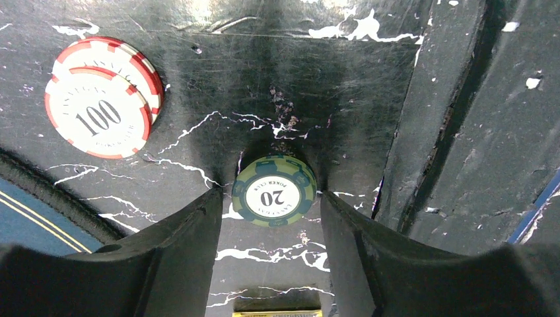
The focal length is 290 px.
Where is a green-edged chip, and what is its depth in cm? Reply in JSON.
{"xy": [275, 185], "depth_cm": 13.0}
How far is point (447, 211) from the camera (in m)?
0.166
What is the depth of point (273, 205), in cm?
13.6
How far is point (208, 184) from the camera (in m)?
0.147
